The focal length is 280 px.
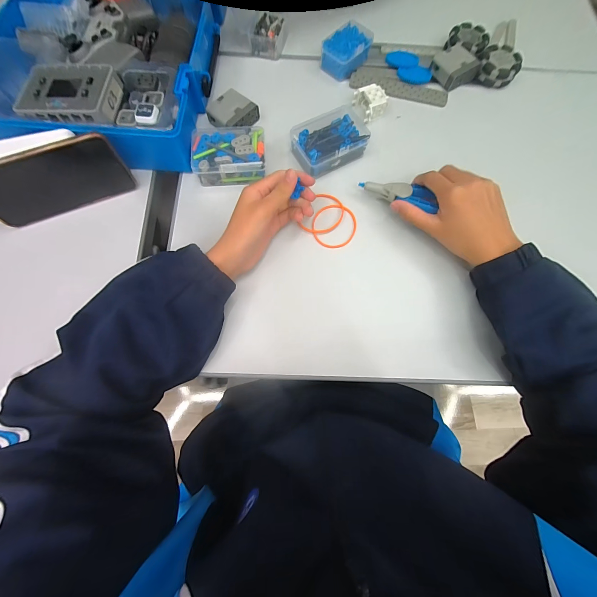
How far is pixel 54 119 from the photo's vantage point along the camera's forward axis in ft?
1.050

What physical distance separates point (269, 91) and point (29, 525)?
0.530 metres

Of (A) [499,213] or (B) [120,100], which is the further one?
(B) [120,100]

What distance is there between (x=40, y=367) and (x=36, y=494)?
4.11 inches

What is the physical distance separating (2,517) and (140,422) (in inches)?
4.24

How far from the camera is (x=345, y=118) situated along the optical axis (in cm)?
38.6

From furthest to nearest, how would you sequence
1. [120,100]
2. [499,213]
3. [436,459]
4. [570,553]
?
[120,100], [499,213], [436,459], [570,553]

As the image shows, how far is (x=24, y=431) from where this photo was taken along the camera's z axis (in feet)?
0.760

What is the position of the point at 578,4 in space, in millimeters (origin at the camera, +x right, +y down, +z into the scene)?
(515, -541, 512)

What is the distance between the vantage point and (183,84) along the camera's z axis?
1.117 feet

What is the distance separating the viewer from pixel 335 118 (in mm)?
387

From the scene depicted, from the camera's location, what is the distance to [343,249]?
0.362 meters

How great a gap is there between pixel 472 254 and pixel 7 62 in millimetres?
630

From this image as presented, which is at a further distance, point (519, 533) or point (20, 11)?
point (20, 11)

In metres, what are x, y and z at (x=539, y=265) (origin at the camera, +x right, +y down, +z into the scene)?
(0.246, -0.034, 0.284)

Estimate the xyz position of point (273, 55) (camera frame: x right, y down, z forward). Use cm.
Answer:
(-4.0, -38.0, 43.5)

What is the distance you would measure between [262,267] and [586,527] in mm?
361

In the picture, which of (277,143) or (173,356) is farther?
(277,143)

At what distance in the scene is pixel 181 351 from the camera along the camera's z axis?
281 mm

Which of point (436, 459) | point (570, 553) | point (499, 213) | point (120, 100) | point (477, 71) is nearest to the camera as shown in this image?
point (570, 553)

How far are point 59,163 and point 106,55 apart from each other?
0.698ft

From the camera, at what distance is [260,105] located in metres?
0.408

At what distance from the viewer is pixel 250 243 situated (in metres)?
0.307
